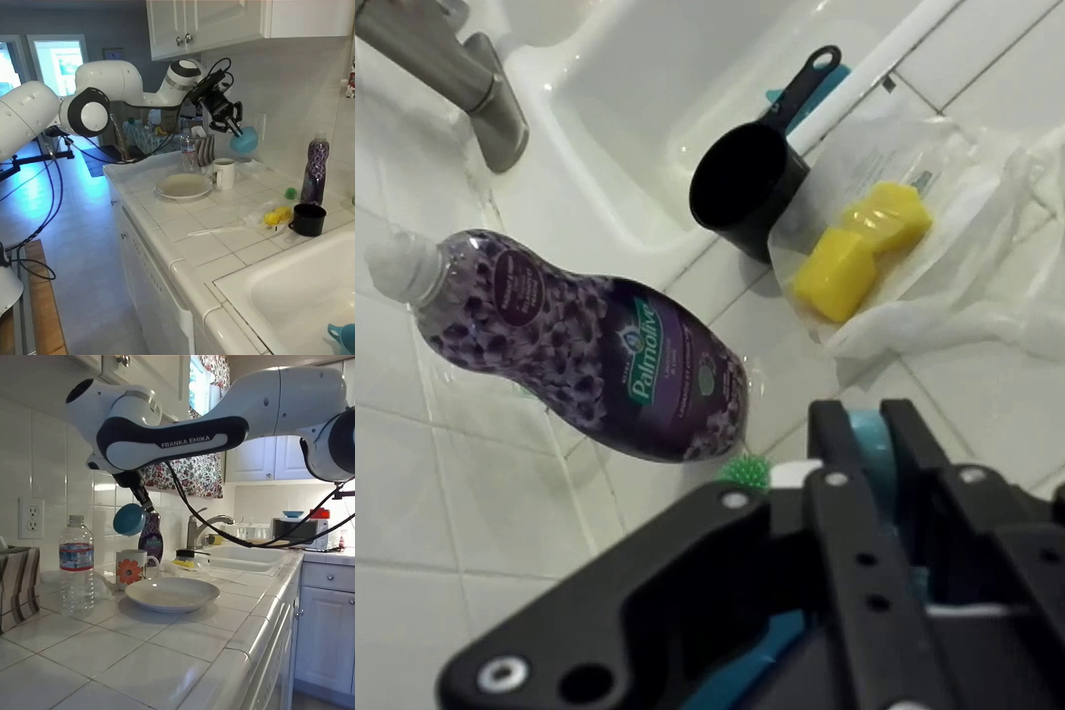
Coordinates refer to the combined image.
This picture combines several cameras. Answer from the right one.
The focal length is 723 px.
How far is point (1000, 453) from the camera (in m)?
0.37
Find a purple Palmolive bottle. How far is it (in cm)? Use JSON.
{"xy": [611, 356], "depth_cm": 38.2}
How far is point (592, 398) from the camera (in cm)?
37.5
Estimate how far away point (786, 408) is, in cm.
45.5
